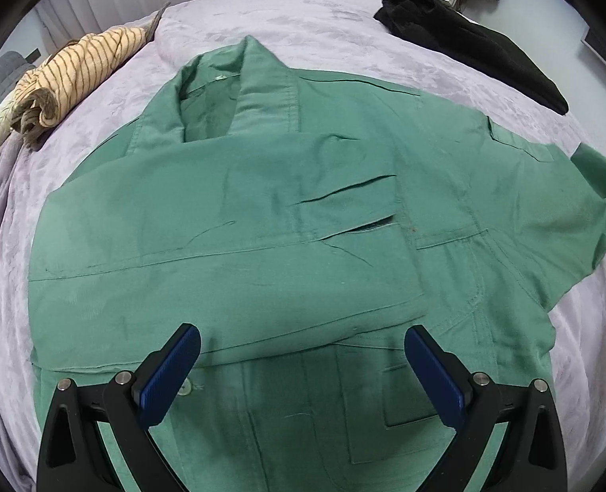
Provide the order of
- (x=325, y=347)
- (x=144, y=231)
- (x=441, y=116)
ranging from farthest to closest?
(x=441, y=116) → (x=144, y=231) → (x=325, y=347)

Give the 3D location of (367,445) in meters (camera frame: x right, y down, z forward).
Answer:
(0.039, 0.118, 0.106)

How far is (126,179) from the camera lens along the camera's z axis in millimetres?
169

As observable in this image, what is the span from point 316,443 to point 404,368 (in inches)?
2.71

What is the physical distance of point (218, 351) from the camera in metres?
0.130

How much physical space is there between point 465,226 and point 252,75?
212 mm

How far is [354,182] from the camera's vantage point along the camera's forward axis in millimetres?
162

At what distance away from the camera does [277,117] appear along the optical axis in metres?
0.180

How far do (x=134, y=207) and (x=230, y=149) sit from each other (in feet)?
0.299

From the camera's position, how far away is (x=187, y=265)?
148 millimetres

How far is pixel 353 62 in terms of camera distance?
227mm

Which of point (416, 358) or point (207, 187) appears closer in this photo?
point (416, 358)

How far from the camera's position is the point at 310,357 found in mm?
130

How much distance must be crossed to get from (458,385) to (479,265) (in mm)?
113

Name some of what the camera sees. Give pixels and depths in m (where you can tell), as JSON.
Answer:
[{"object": "black garment", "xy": [474, 40]}, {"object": "green jacket", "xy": [283, 238], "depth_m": 0.152}, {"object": "lilac bedspread", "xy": [331, 28]}, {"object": "rolled striped yellow cloth", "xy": [77, 80]}]

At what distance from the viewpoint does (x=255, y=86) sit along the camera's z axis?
0.177 m

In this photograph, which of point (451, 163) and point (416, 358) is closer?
point (416, 358)

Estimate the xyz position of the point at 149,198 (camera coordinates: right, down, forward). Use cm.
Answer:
(-12.1, -3.9, 16.5)
